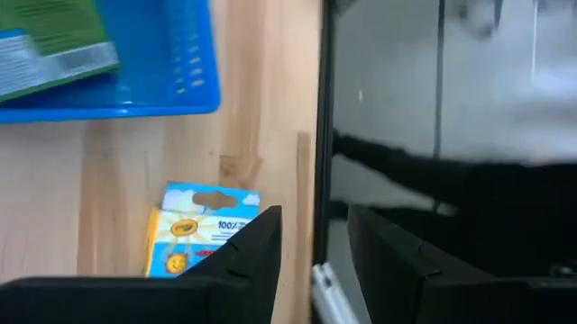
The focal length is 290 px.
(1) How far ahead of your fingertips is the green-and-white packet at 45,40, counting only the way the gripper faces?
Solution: about 60mm
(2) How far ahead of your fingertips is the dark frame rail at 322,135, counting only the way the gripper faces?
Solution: about 182mm
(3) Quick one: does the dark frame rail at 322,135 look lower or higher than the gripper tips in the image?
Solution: higher
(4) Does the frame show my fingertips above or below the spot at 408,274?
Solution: above
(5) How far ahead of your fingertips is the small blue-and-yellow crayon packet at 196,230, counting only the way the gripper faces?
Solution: about 67mm
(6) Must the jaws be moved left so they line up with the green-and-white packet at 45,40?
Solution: yes
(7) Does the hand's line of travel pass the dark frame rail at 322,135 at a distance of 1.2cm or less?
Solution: no
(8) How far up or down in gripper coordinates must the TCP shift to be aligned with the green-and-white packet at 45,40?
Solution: 64mm up
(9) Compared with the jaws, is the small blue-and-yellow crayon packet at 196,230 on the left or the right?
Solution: left
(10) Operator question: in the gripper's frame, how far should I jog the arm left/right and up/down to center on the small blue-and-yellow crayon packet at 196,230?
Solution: 72mm left; 50mm down
